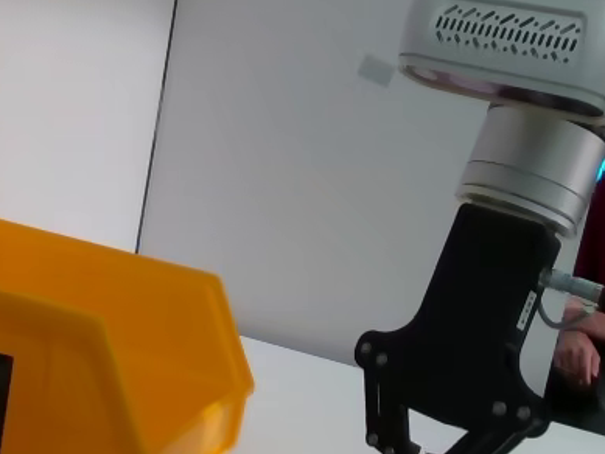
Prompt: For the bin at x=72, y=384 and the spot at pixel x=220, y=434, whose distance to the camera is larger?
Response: The spot at pixel x=220, y=434.

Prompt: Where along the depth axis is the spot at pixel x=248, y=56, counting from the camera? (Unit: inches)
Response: 34.4in.

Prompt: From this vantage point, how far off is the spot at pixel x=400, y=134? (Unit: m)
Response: 0.858m.

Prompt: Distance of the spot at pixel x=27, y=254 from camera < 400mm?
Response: No.

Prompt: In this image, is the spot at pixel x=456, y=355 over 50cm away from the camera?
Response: No.

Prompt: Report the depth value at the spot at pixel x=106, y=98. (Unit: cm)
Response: 79.4cm.

